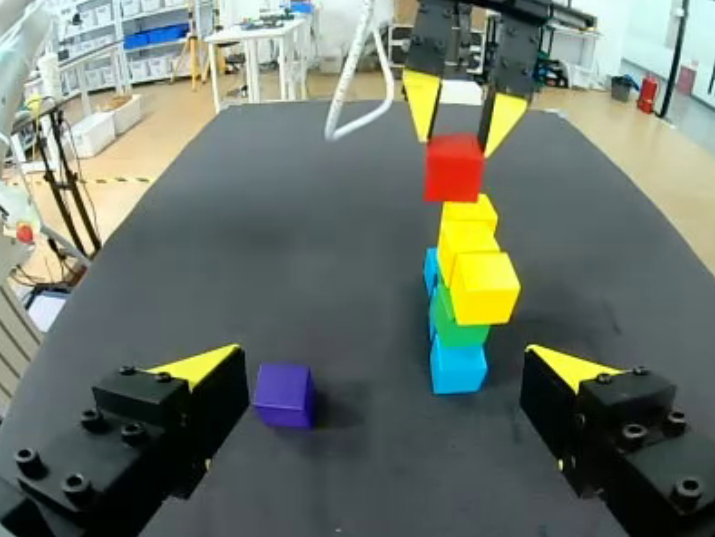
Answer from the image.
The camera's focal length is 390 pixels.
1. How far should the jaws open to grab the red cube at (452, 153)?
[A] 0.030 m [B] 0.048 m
A
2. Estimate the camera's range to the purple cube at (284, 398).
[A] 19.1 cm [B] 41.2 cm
A
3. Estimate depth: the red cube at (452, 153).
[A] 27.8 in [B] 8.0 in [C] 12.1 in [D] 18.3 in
B
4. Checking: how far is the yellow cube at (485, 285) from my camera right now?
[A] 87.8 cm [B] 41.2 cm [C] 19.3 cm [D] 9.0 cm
C
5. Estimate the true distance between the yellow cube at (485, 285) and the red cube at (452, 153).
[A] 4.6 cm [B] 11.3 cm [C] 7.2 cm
C
